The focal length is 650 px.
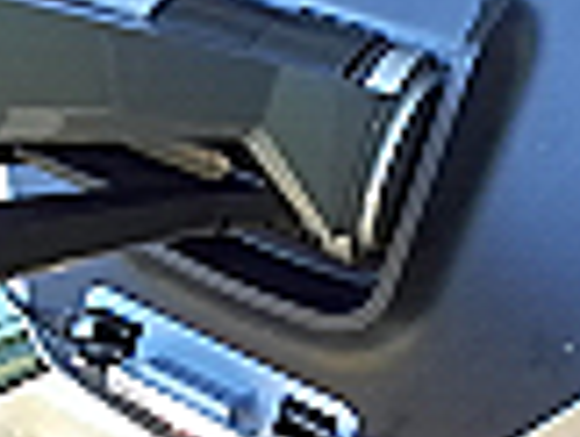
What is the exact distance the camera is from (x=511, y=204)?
0.36 m

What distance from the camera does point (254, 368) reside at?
1.432 ft

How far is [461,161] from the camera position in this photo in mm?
366

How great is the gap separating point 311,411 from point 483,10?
0.887 feet

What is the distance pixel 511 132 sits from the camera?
1.169ft

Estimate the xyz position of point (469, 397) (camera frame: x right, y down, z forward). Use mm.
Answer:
(107, 107, 377)

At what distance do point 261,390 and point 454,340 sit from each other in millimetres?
136

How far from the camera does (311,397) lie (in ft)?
1.38

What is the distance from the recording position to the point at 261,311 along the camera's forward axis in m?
0.43

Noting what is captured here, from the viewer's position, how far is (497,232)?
362 mm

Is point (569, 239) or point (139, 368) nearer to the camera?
point (569, 239)

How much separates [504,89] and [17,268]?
0.27m

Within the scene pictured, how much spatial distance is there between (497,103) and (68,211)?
0.818 ft

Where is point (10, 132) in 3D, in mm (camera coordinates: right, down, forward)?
(-67, -21, 164)

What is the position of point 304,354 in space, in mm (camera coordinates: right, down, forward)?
(10, 89, 422)

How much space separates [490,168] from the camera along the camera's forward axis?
361mm

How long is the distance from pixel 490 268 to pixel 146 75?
24.3 cm

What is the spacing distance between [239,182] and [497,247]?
16.6 centimetres

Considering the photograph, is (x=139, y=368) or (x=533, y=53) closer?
(x=533, y=53)

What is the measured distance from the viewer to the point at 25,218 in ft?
0.62
